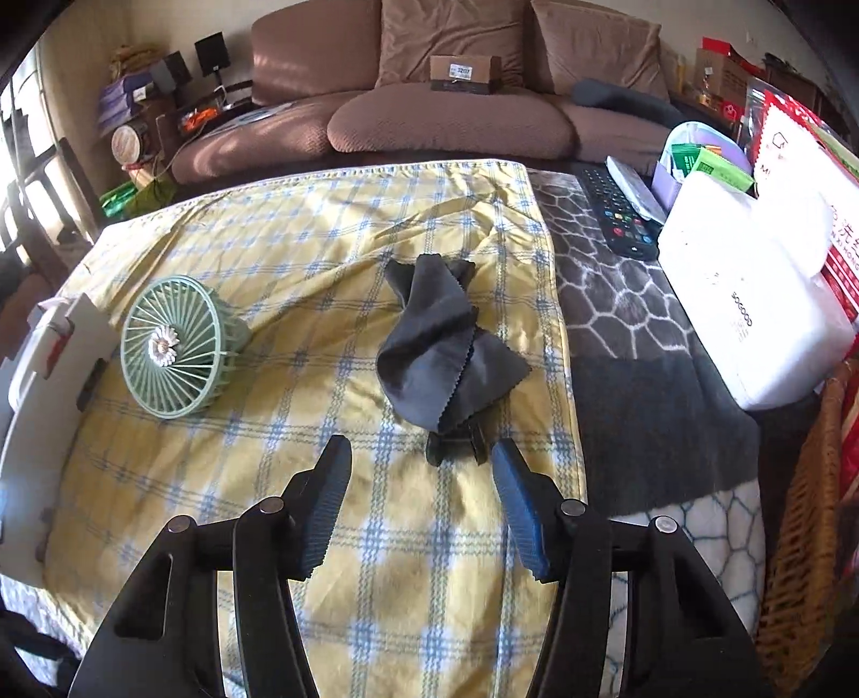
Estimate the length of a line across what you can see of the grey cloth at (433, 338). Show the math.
Actual span ≈ 6.1 cm
Edge pixels: (377, 370), (477, 315)
Span in pixels = √((477 − 377)² + (370 − 315)²) = 114 px
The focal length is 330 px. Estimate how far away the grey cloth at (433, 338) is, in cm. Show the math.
Depth = focal length × actual span / span in pixels = 330 × 6.1 / 114 = 17.7 cm
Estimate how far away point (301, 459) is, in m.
0.147
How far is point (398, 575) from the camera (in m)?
0.114
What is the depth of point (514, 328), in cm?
18.2
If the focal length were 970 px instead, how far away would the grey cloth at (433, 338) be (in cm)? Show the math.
Depth = focal length × actual span / span in pixels = 970 × 6.1 / 114 = 51.9 cm
